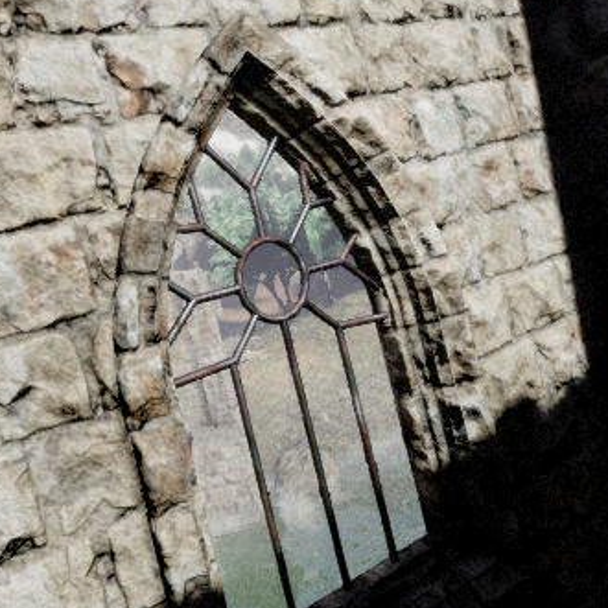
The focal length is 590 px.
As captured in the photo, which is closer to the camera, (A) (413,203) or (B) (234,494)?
(A) (413,203)

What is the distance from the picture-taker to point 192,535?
2.56m

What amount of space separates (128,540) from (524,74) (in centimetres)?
393

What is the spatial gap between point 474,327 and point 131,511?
7.65 feet

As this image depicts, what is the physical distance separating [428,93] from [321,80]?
900 millimetres

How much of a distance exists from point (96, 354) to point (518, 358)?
108 inches

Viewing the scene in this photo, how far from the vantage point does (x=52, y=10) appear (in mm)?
2327

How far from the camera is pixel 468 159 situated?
3.93m

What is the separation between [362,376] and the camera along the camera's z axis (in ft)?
105

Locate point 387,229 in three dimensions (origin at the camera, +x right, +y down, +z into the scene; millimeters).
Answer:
(458, -441, 3531)

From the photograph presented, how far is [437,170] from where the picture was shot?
12.3 ft

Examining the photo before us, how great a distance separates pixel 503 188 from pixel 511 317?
84 centimetres

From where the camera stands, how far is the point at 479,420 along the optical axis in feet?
12.2

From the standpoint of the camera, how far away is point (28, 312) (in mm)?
2203

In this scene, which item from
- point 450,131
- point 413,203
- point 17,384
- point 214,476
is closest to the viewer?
point 17,384

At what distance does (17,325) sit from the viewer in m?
2.17

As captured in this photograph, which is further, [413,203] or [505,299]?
[505,299]

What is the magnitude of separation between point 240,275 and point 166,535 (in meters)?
1.29

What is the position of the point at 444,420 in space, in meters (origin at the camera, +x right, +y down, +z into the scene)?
(0.79, 0.67, 3.71)

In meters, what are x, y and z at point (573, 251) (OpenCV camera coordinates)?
(1.83, -0.39, 4.52)

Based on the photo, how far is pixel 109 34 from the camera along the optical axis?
8.16 feet

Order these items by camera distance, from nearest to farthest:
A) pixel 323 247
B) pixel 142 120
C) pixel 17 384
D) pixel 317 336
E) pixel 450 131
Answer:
pixel 17 384, pixel 142 120, pixel 450 131, pixel 317 336, pixel 323 247

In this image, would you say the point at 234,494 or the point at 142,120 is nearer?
the point at 142,120
